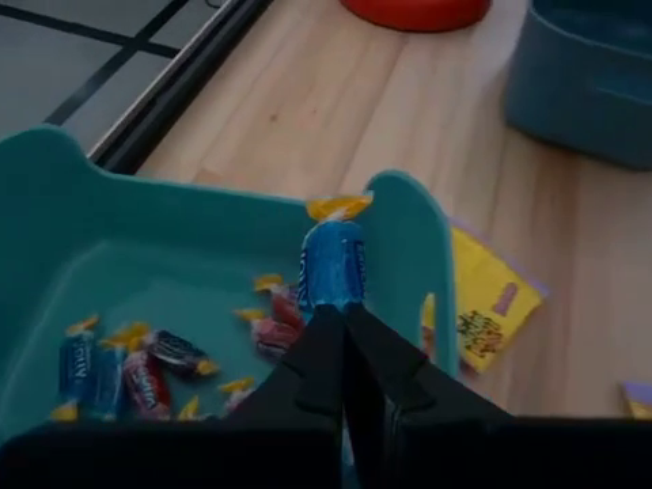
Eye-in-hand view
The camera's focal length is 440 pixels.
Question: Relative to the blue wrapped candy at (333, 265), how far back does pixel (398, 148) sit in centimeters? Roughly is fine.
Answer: 19 cm

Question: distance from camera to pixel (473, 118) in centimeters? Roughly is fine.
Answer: 33 cm

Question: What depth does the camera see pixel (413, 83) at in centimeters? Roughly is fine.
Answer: 35 cm

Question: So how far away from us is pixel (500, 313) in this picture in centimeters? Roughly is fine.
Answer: 23 cm

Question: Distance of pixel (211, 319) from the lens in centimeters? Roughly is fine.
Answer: 22 cm

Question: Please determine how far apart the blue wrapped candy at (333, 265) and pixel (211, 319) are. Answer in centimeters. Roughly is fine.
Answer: 13 cm

